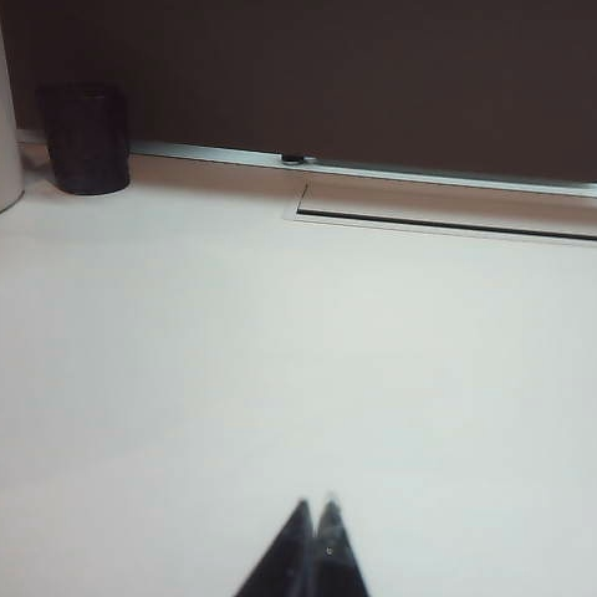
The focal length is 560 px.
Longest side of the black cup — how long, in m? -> 0.11 m
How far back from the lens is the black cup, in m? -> 0.58 m
